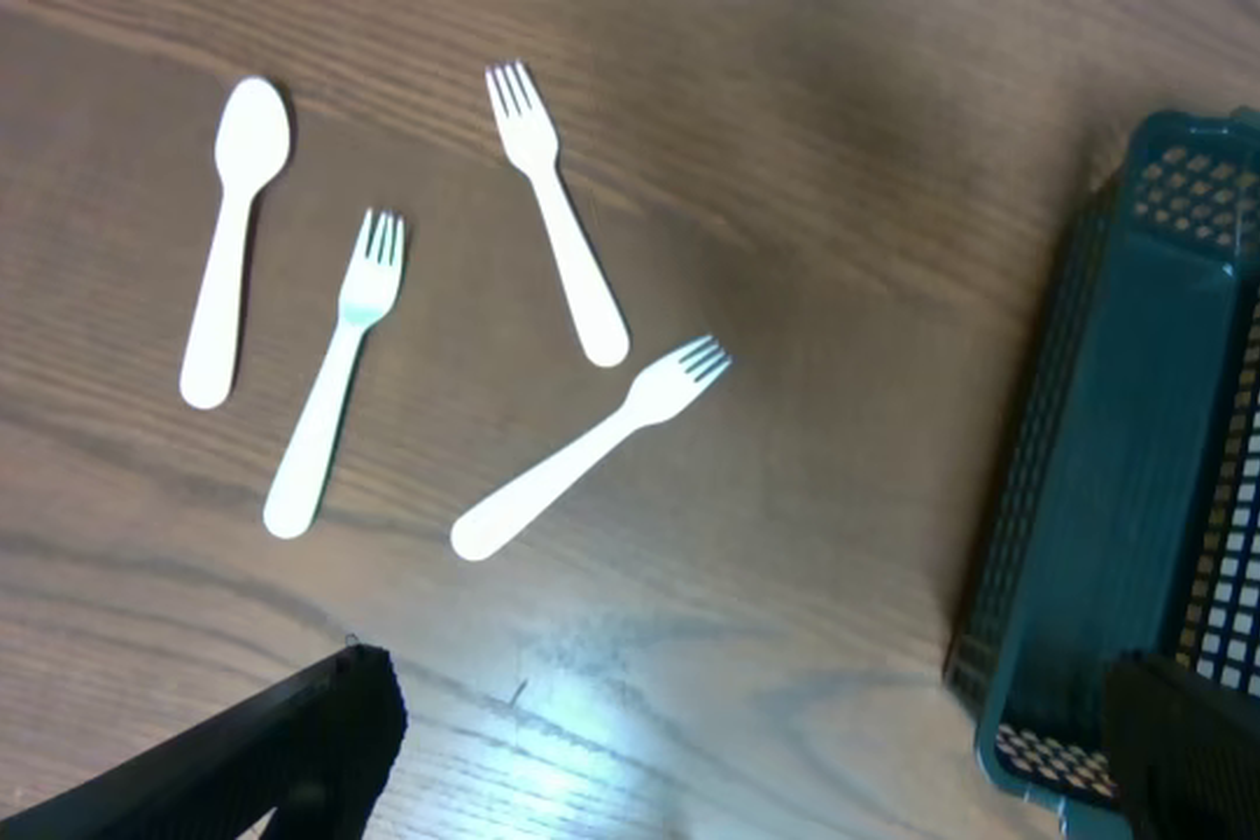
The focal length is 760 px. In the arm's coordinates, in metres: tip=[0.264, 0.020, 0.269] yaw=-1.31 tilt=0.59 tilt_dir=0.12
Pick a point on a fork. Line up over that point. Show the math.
Fork: at (668, 386)
Where the gripper would land: (684, 562)
Gap right in the image ≈ -0.010 m
Gap up in the image ≈ 0.087 m
Image right, in the arm's axes = (cos(yaw), sin(yaw)) = (cos(-1.31), sin(-1.31)) = (0.258, -0.966)
Image up, in the arm's axes = (-sin(yaw), cos(yaw)) = (0.966, 0.258)
Move = gap right × image right + gap up × image up = -0.010 × (0.258, -0.966) + 0.087 × (0.966, 0.258) = (0.081, 0.032) m
Goal = tip + move = (0.264, 0.020) + (0.081, 0.032) = (0.345, 0.052) m
Distance to move = √(0.081² + 0.032²) = 0.087 m
Lined up before moving (within 0.02 m)? 0.087 ≥ 0.02, so no
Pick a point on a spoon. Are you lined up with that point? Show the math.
Spoon: at (253, 148)
Where the gripper would land: (684, 562)
Gap right in the image ≈ -0.219 m
Gap up in the image ≈ 0.201 m
Image right, in the arm's axes = (cos(yaw), sin(yaw)) = (cos(-1.31), sin(-1.31)) = (0.258, -0.966)
Image up, in the arm's axes = (-sin(yaw), cos(yaw)) = (0.966, 0.258)
Move = gap right × image right + gap up × image up = -0.219 × (0.258, -0.966) + 0.201 × (0.966, 0.258) = (0.138, 0.263) m
Goal = tip + move = (0.264, 0.020) + (0.138, 0.263) = (0.402, 0.283) m
Distance to move = √(0.138² + 0.263²) = 0.297 m
Lined up (within 0.02 m)? 0.297 ≥ 0.02, so no
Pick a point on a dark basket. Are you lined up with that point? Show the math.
Dark basket: at (1165, 535)
Where the gripper would land: (684, 562)
Gap right in the image ≈ 0.248 m
Gap up in the image ≈ 0.015 m
Image right, in the arm's axes = (cos(yaw), sin(yaw)) = (cos(-1.31), sin(-1.31)) = (0.258, -0.966)
Image up, in the arm's axes = (-sin(yaw), cos(yaw)) = (0.966, 0.258)
Move = gap right × image right + gap up × image up = 0.248 × (0.258, -0.966) + 0.015 × (0.966, 0.258) = (0.078, -0.236) m
Goal = tip + move = (0.264, 0.020) + (0.078, -0.236) = (0.342, -0.216) m
Distance to move = √(0.078² + (-0.236)²) = 0.249 m
Lined up (within 0.02 m)? 0.249 ≥ 0.02, so no
